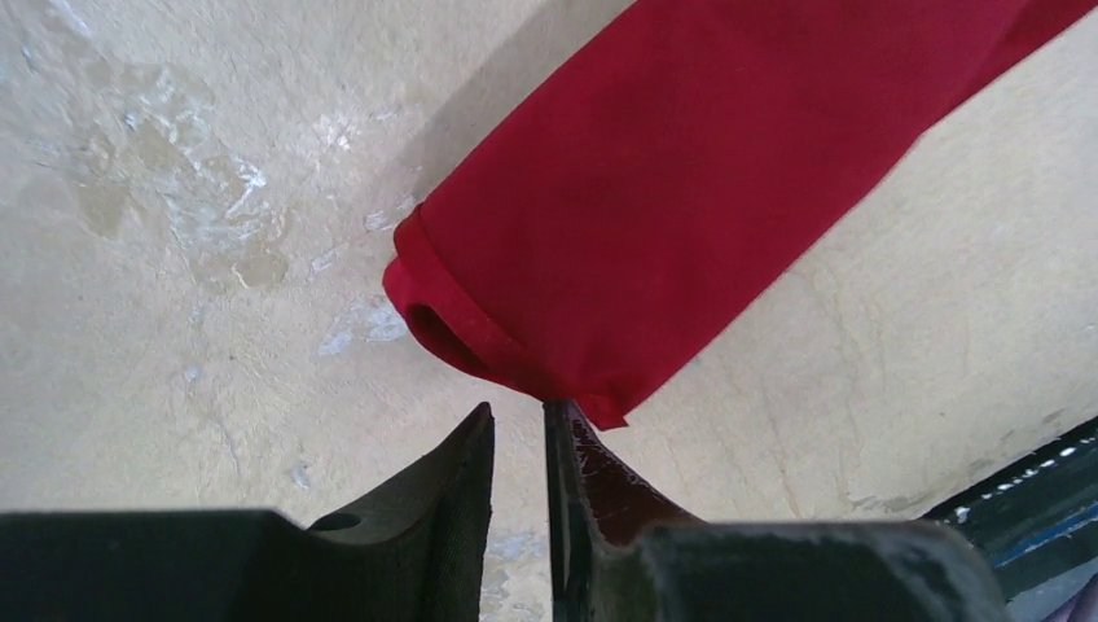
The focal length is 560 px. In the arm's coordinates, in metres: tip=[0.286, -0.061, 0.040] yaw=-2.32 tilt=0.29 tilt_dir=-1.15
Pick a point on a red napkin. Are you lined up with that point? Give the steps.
Red napkin: at (725, 119)
Where the gripper would land: (520, 343)
Offset right in the image ~ 0.046 m
Offset up in the image ~ 0.071 m
Image right, in the arm's axes = (cos(yaw), sin(yaw)) = (cos(-2.32), sin(-2.32)) = (-0.681, -0.732)
Image up, in the arm's axes = (-sin(yaw), cos(yaw)) = (0.732, -0.681)
Move = offset right * image right + offset up * image up = 0.046 * (-0.681, -0.732) + 0.071 * (0.732, -0.681) = (0.021, -0.082) m
New position = tip + move = (0.286, -0.061) + (0.021, -0.082) = (0.307, -0.143) m
Length of the move = sqrt(0.021**2 + (-0.082)**2) = 0.085 m
Lined up (within 0.02 m)? 0.085 >= 0.02, so no
